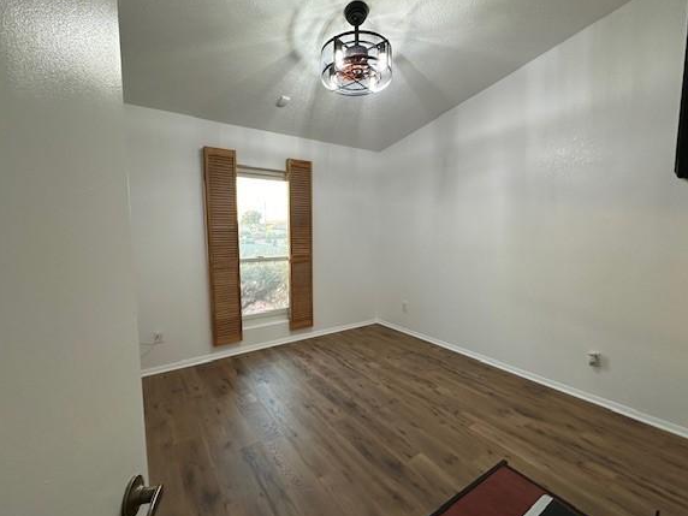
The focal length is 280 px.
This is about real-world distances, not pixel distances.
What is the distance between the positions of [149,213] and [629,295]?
161 inches

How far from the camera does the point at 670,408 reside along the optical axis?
195 cm

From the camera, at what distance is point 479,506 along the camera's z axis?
1.01 m

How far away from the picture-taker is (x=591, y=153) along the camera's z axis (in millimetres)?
2257

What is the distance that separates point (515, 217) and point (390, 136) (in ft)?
6.33

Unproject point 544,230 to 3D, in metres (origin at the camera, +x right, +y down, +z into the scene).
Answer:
(1.78, -0.24, 2.54)

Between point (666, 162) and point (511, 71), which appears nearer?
point (666, 162)

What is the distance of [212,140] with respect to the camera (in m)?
3.02

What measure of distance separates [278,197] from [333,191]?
0.79m

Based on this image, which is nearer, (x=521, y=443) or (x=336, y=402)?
(x=521, y=443)

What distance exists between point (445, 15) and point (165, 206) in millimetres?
2867

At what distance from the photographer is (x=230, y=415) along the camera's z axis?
215 cm

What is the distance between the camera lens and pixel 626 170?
6.90 feet

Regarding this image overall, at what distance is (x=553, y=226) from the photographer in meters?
2.48

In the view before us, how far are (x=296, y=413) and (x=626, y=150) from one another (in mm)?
3123

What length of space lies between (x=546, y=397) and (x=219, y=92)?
3861mm

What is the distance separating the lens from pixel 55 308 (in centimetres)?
37

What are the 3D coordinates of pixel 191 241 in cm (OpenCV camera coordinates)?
(-159, -17, 297)

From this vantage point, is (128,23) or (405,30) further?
(405,30)

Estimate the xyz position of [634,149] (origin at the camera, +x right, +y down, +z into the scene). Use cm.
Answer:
(207, -77, 206)

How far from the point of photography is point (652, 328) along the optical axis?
6.60 ft

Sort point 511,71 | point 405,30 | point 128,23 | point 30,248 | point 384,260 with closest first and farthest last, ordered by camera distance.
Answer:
point 30,248 → point 128,23 → point 405,30 → point 511,71 → point 384,260

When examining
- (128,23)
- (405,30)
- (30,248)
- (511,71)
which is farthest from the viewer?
(511,71)
